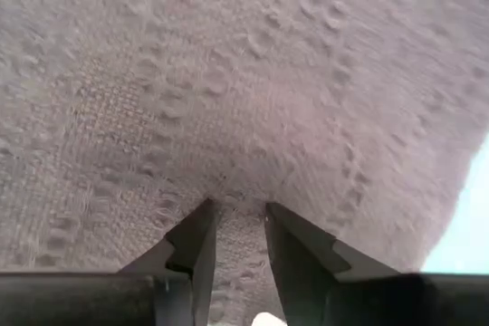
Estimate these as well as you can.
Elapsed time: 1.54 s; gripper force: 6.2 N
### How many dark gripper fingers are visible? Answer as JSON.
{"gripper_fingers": 2}

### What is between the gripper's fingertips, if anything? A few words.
No separate object gripped

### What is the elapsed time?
The elapsed time is 1.54 s.

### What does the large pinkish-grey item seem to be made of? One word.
Fabric

